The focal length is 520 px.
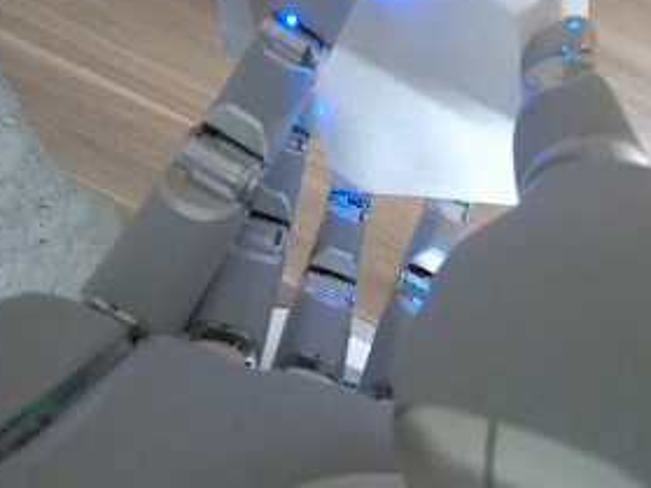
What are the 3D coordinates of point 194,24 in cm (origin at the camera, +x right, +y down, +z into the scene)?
(-7.1, -11.4, 30.8)

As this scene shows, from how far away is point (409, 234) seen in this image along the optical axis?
361 mm

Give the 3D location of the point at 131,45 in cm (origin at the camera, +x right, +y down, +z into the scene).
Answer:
(-11.8, -11.5, 34.9)

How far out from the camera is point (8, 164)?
1.680 ft

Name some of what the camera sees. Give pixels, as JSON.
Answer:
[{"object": "white cube", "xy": [437, 61]}]

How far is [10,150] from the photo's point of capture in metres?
0.508

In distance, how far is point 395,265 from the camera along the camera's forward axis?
400 millimetres

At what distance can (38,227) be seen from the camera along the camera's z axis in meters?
0.579

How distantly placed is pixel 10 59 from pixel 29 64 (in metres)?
0.019

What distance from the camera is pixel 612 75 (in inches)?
8.11

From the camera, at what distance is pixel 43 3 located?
36.1cm

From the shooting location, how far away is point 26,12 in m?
0.377
